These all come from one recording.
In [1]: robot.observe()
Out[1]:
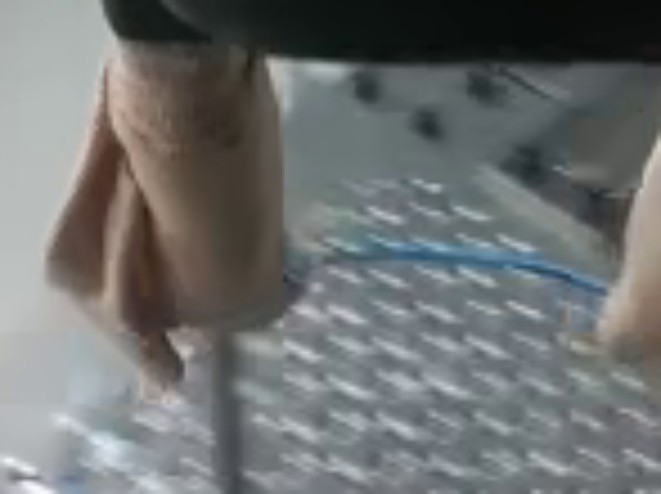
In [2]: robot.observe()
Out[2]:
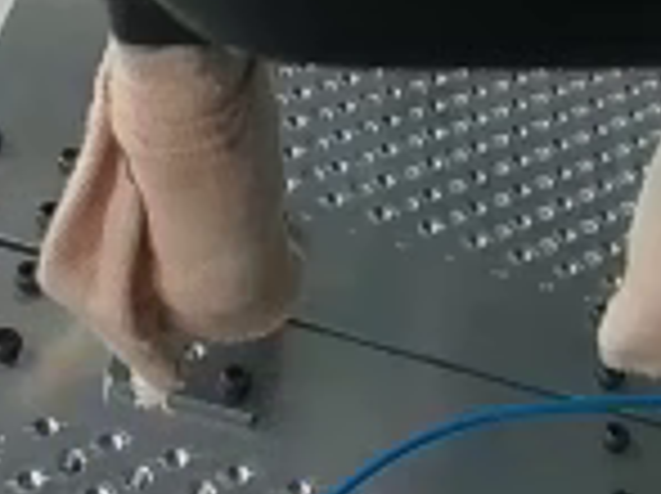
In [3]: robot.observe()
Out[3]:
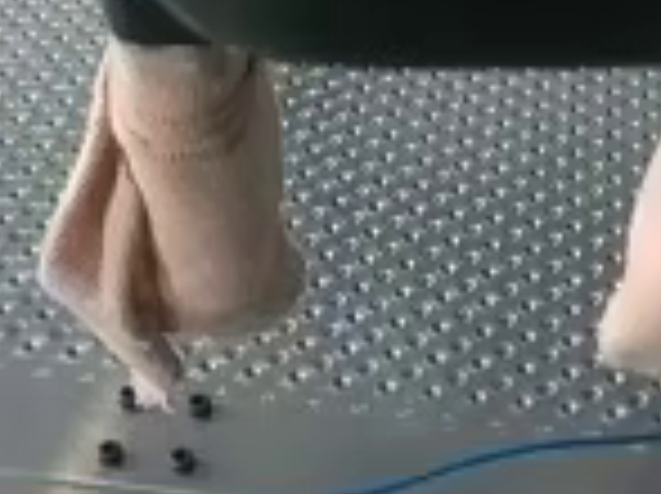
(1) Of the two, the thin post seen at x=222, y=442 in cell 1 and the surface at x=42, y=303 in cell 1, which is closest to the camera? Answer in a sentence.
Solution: The thin post seen at x=222, y=442 in cell 1 is in front.
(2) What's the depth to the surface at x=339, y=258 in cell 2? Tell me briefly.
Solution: Around 0.511 m.
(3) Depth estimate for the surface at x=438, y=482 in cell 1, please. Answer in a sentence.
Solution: I'd estimate 0.385 m.
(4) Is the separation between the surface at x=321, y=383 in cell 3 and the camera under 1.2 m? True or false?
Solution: True.
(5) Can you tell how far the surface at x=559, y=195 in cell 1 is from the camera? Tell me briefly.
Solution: 0.454 m or so.
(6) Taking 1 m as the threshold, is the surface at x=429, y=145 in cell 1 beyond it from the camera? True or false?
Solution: False.
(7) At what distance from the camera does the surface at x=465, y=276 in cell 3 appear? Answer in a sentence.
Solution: It's about 0.652 m away.
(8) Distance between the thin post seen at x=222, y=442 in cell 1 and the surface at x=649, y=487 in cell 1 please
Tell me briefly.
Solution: About 0.125 m apart.
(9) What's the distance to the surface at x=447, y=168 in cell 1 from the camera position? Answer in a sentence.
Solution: I'd estimate 0.470 m.
